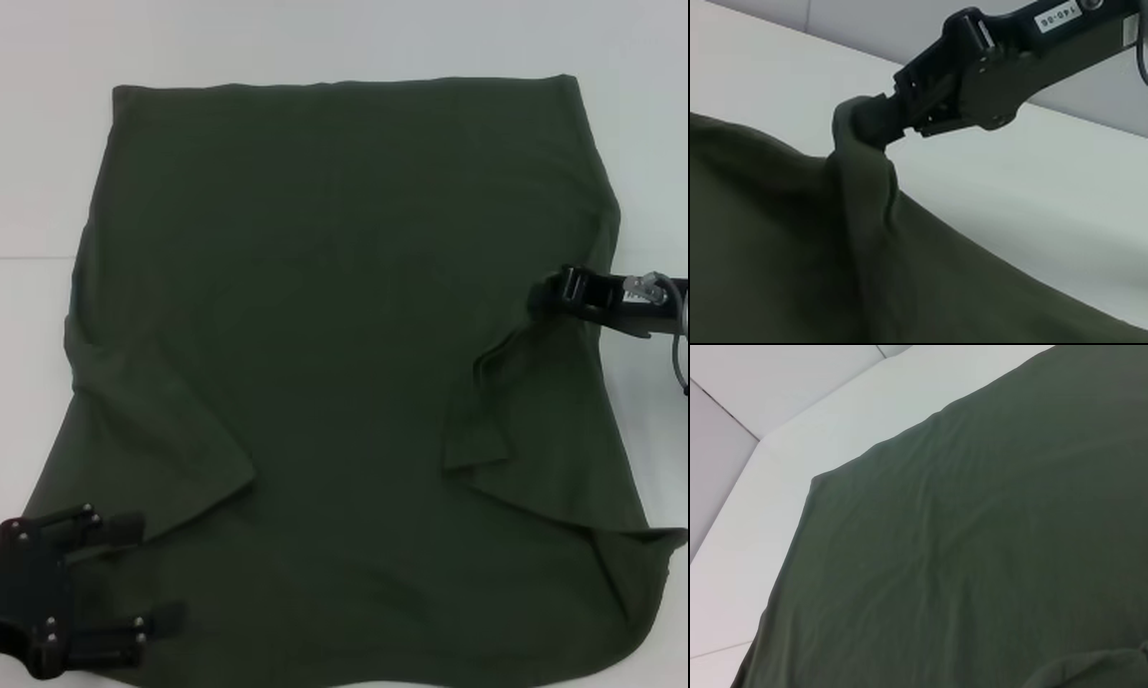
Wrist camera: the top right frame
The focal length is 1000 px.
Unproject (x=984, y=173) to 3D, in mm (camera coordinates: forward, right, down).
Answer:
(727, 47, 2)

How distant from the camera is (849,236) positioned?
55.4 cm

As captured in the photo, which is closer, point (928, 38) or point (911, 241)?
point (911, 241)

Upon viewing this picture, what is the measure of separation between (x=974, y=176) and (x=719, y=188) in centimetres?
18.8

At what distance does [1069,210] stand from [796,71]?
1.063 ft

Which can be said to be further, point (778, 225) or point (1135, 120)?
point (1135, 120)

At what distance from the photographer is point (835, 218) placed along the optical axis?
1.906ft

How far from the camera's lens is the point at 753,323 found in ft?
1.567

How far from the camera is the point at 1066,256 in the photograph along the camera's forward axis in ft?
2.007

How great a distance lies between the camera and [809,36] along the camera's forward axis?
102.4 cm

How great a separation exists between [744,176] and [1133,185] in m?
0.298

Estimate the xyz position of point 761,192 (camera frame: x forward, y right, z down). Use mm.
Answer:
(620, -96, 13)

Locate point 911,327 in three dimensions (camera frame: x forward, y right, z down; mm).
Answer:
(494, -4, 77)

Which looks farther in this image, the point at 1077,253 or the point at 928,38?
the point at 928,38

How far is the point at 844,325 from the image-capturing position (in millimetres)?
488

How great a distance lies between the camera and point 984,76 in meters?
0.491

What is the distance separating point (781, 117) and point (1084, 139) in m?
0.257

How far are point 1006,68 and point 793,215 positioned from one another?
0.178 metres

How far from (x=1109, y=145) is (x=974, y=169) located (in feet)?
0.530

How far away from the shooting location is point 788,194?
2.004ft

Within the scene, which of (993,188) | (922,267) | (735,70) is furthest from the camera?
(735,70)

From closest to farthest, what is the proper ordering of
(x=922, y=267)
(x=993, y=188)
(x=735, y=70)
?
(x=922, y=267) < (x=993, y=188) < (x=735, y=70)

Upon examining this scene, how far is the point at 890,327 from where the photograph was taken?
491 mm
